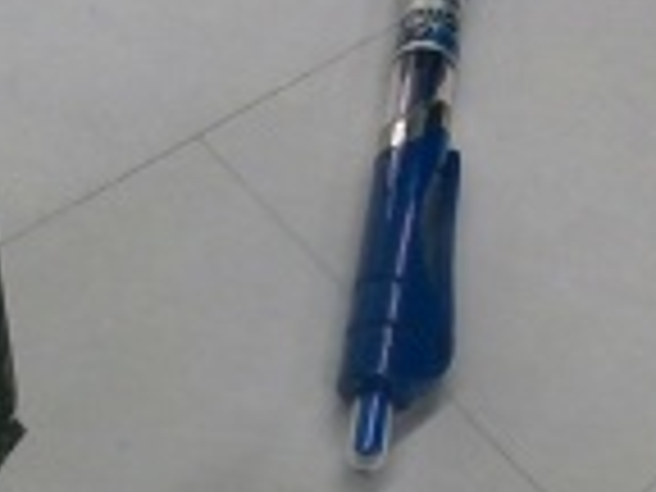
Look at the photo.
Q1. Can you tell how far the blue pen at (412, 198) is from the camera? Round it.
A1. Approximately 16 centimetres.

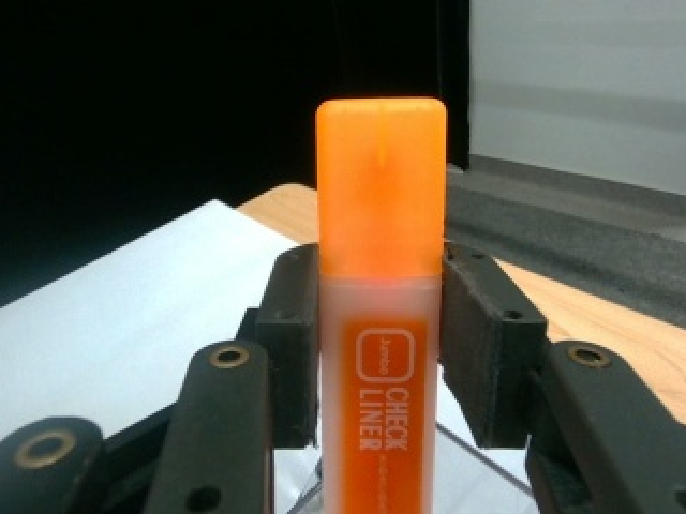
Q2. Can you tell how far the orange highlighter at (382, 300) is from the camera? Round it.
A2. Approximately 9 centimetres.

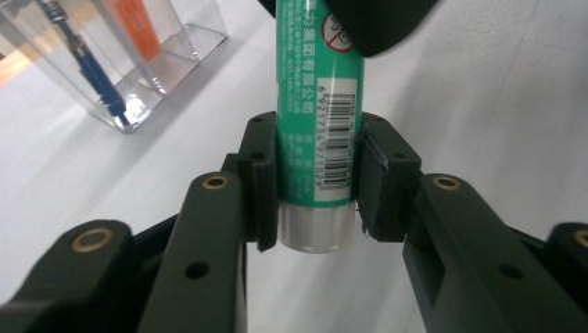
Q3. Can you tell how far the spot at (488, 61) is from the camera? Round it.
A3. Approximately 21 centimetres.

